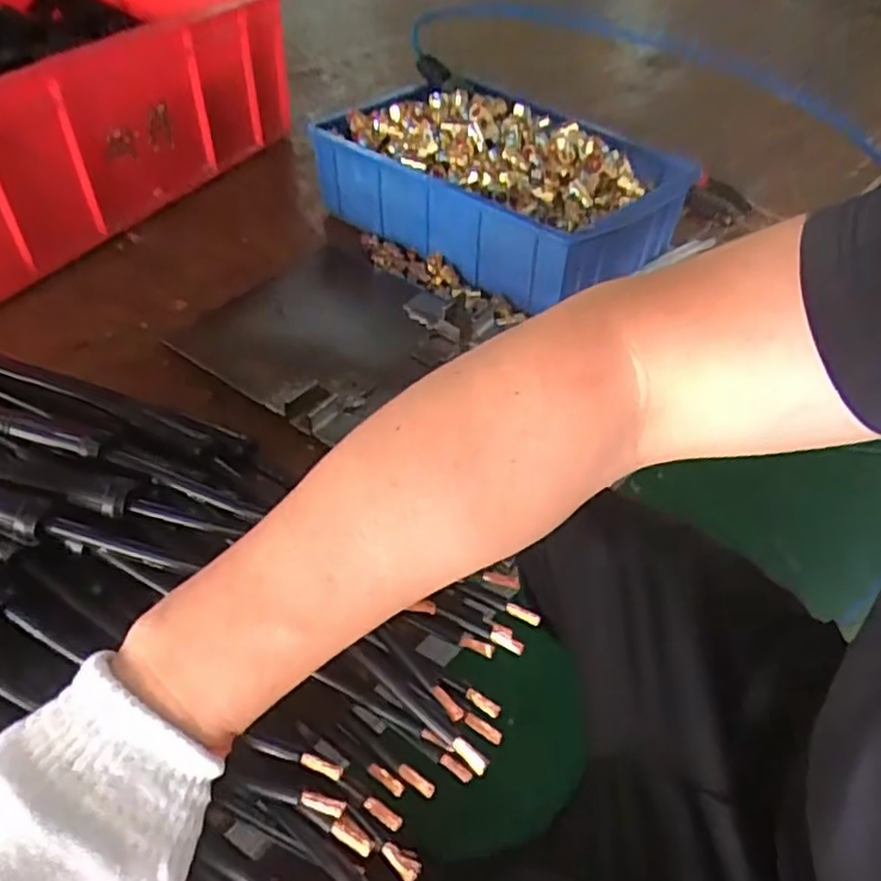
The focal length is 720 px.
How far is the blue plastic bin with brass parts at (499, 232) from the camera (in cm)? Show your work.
Opposite edges: (315, 163), (699, 176)
True size ≈ 33.4 cm
Size in pixels = √((699 − 315)² + (176 − 163)²) = 384 px
Depth = focal length × true size / size in pixels = 720 × 33.4 / 384 = 62.6 cm
